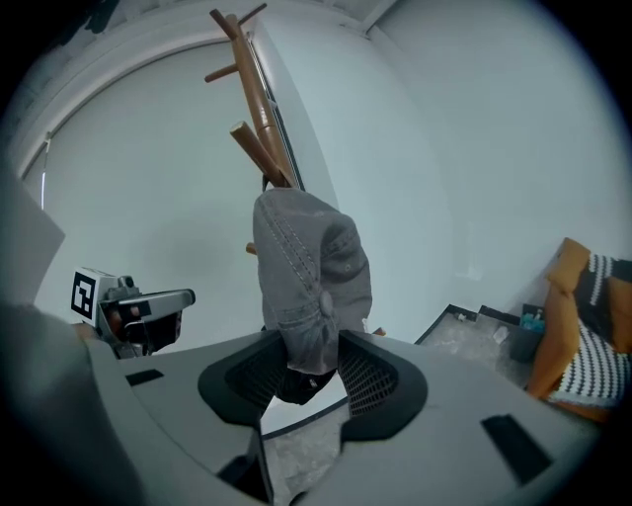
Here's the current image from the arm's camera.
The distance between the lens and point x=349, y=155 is 50 centimeters.
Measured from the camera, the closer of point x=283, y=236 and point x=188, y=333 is point x=283, y=236.
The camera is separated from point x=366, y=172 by 54 centimeters.
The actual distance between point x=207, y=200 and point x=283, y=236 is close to 65 centimeters.
